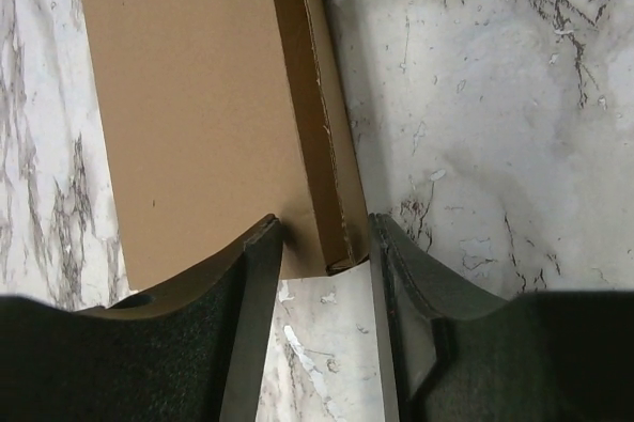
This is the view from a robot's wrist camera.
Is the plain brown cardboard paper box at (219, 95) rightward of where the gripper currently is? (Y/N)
N
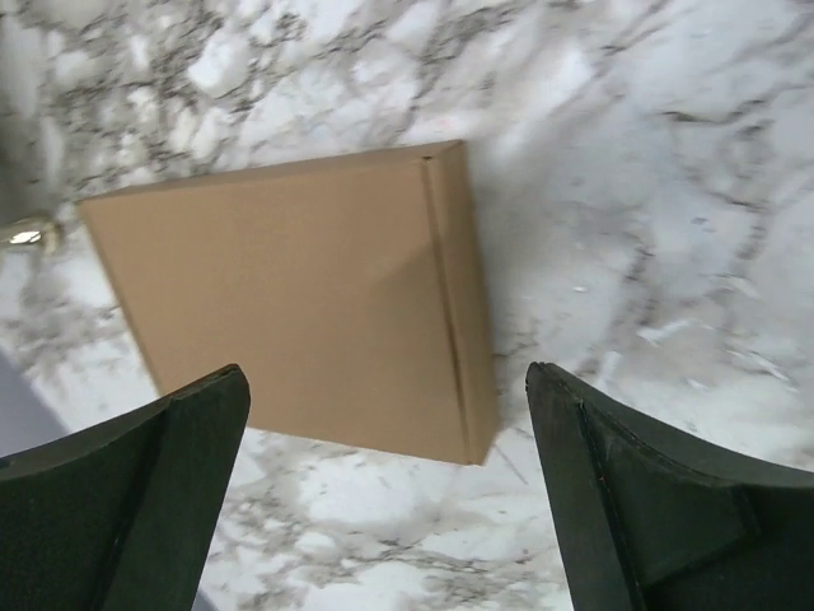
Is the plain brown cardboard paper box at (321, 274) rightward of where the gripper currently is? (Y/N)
N
